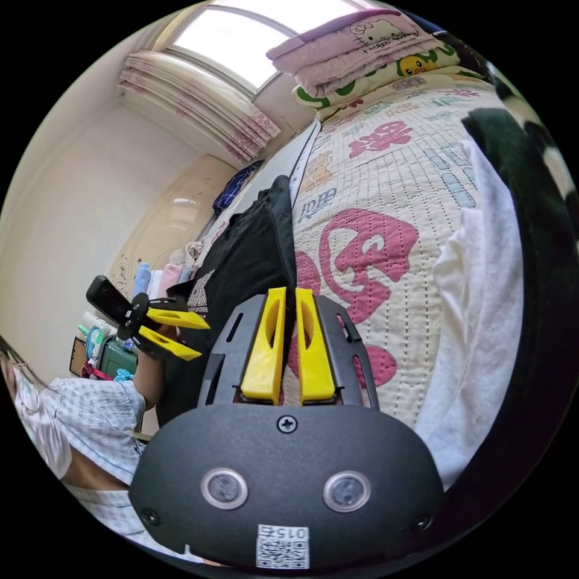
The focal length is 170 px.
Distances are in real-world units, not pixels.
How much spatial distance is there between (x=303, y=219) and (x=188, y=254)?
1.10 m

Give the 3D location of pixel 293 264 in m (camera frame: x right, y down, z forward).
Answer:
(0.004, -0.039, 0.225)

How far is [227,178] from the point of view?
1771mm

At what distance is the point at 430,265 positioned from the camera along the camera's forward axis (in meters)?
0.10

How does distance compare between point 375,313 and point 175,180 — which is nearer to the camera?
point 375,313

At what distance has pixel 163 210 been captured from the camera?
134.5 centimetres

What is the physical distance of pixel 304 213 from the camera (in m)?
0.28

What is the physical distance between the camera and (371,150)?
22.1 centimetres

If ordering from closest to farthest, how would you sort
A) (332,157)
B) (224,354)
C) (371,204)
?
(224,354) < (371,204) < (332,157)

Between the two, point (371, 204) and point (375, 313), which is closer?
point (375, 313)

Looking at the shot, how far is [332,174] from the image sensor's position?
278mm

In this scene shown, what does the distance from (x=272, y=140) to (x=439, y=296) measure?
2048 millimetres

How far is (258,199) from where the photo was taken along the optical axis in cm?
45.6

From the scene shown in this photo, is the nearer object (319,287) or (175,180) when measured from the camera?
(319,287)

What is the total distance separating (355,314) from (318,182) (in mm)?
293

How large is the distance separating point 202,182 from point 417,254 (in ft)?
7.44

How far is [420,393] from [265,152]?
2181 millimetres

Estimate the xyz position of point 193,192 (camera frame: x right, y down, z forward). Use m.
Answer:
(-1.088, -1.134, 1.529)

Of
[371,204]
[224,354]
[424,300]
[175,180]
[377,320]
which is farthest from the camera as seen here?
[175,180]

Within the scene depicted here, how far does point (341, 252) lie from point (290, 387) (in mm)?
151

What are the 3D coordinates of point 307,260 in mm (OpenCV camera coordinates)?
(23, -43, 216)

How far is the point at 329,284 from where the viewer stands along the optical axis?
0.17 metres

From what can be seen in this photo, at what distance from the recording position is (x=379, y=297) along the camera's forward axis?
0.13m
